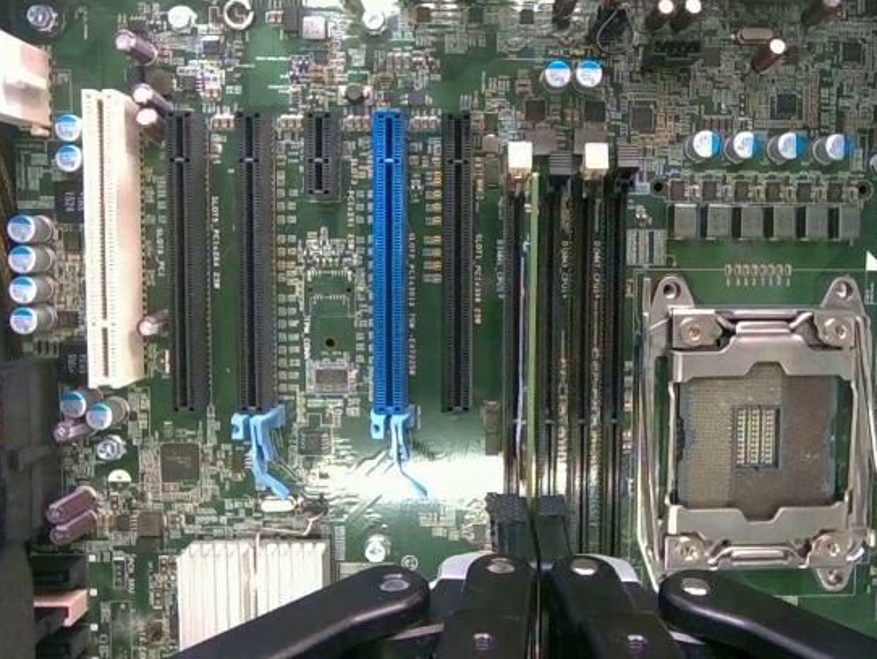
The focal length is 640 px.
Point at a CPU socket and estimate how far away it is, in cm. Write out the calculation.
Pixel: (759, 463)
Opposite edges: (761, 566), (763, 307)
Size in the image = √((763 - 761)² + (566 - 307)²) = 259 px
Physical size ≈ 8.4 cm
Depth = focal length × physical size / size in the image = 640 × 8.4 / 259 = 20.8 cm
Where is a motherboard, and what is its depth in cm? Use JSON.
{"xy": [395, 263], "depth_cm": 19.3}
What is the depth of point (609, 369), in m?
0.202
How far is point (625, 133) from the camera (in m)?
0.201
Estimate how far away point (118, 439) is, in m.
0.199
